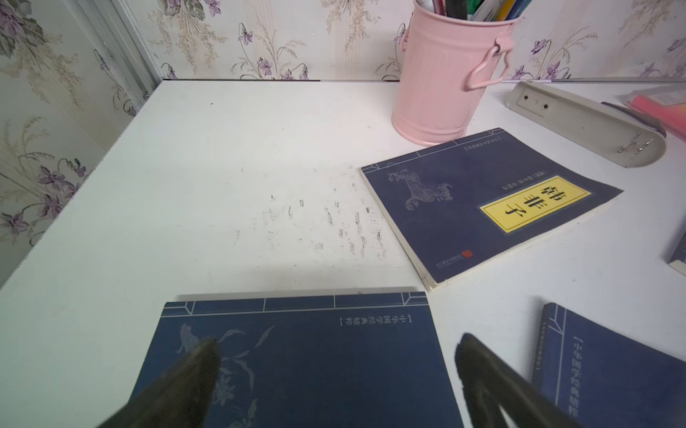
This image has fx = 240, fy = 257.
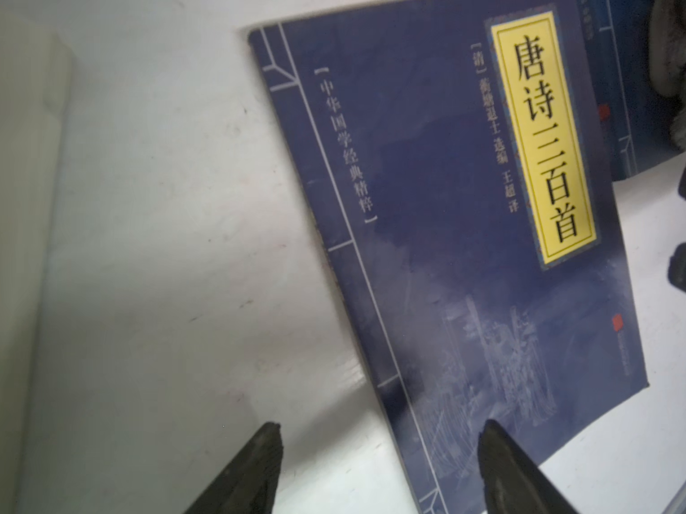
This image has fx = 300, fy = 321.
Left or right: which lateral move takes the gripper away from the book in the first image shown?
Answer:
left
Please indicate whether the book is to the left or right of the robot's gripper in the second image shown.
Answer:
right
